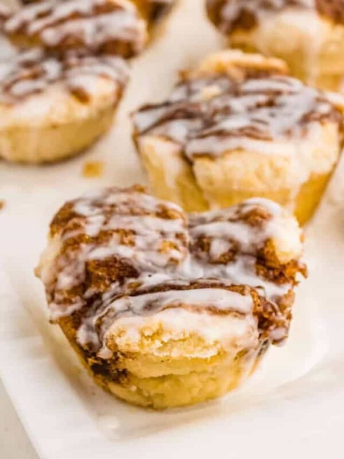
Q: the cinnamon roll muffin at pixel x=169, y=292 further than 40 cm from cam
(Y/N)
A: N
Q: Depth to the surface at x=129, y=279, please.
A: 32.3 cm
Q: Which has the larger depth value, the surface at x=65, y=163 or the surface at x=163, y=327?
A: the surface at x=65, y=163
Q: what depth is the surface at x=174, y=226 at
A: 34.0 cm
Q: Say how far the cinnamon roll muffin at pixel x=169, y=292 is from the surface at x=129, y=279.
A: 1.6 cm
